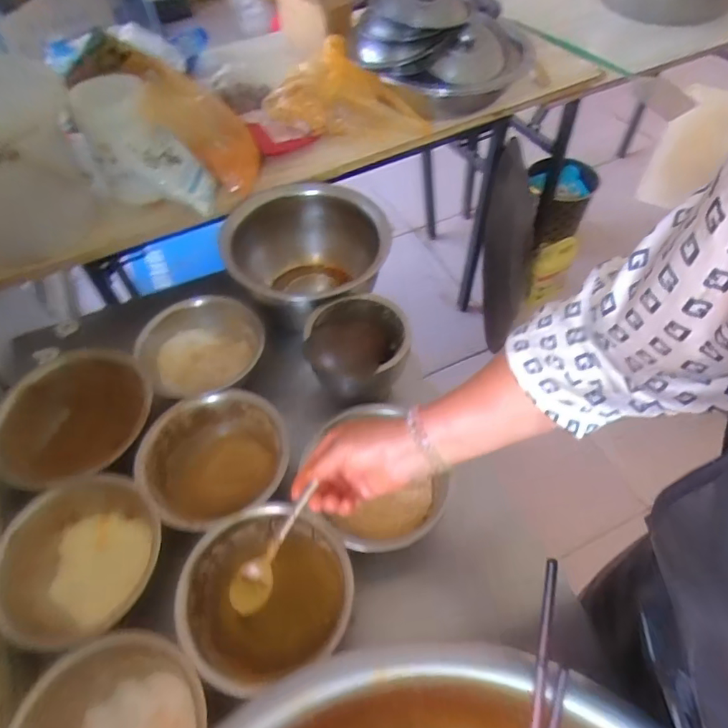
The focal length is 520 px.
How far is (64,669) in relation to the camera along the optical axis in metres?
0.518

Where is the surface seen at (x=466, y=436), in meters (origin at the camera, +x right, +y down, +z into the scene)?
(0.093, 0.066, 0.470)

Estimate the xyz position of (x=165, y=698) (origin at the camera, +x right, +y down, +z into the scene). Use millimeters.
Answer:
(-213, 359, 554)

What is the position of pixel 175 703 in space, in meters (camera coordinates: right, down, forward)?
(-0.199, 0.359, 0.545)

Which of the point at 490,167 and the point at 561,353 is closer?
the point at 561,353

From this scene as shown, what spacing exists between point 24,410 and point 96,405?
3.64 inches

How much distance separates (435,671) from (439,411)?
0.224 metres

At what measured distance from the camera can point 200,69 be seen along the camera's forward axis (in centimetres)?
120.0

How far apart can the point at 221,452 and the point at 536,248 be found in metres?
1.189

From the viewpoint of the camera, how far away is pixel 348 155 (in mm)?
960

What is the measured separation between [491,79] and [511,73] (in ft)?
0.169

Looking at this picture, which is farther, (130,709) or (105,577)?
(105,577)

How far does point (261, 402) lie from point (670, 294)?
1.786 ft

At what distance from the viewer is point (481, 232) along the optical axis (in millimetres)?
1509

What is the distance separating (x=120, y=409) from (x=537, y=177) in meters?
1.554

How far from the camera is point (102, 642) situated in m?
0.534

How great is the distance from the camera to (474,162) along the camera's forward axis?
146.5 cm

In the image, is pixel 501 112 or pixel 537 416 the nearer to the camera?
pixel 537 416

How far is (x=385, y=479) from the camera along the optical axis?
1.655ft

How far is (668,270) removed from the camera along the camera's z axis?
0.279m

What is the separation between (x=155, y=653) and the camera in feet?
1.784

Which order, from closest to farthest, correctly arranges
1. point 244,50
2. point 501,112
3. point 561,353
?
1. point 561,353
2. point 501,112
3. point 244,50

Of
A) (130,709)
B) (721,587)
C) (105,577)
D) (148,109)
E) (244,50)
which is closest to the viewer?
(721,587)
